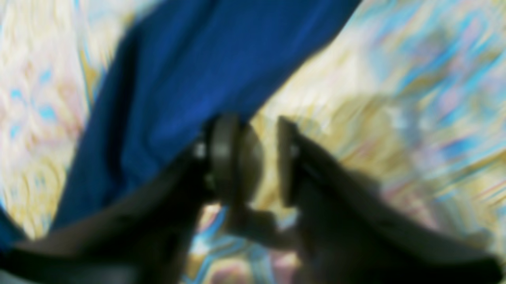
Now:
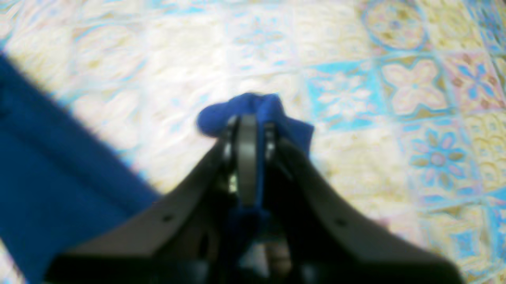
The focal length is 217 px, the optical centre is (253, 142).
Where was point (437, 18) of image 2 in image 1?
out of view
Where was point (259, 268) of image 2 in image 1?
out of view
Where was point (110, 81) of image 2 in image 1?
out of view
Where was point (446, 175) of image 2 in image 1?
[480, 89]
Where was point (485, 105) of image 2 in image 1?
out of view
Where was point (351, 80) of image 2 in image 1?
out of view
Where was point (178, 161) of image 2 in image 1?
[29, 177]
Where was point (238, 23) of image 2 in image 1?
out of view
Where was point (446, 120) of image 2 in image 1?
out of view
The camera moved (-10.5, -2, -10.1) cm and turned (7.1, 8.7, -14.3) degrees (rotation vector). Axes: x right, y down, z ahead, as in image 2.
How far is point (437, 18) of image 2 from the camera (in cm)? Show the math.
Same point in image 1: out of view, so can't triangulate
Depth ≈ 27.9 cm
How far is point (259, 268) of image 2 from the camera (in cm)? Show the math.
Same point in image 1: out of view, so can't triangulate
Depth ≈ 18.7 cm
